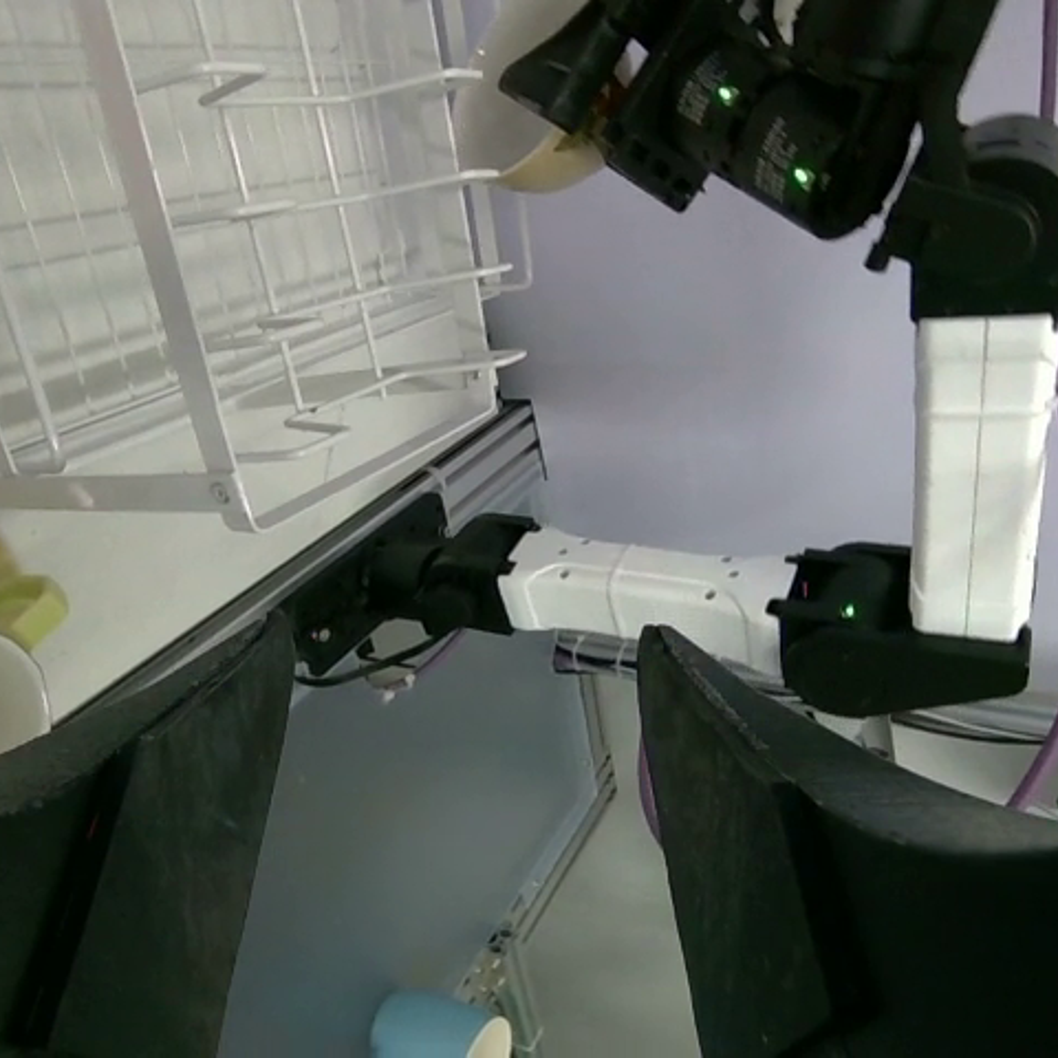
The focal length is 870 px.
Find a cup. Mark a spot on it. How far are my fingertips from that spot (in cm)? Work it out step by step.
Where the fingertips would meet: at (463, 637), depth: about 14.9 cm
Cup: at (415, 1023), depth: about 74.0 cm
Ahead = object depth - fingertip depth = 74.0 - 14.9 = 59.1 cm
Right of the fingertips: about -6.5 cm
Down from the fingertips: about 40.5 cm
Distance = sqrt(ahead^2 + right^2 + down^2) = sqrt(59.1^2 + (-6.5)^2 + 40.5^2) = 71.9 cm
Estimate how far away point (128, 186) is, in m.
0.252
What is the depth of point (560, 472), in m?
0.946
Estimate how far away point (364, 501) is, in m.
0.713
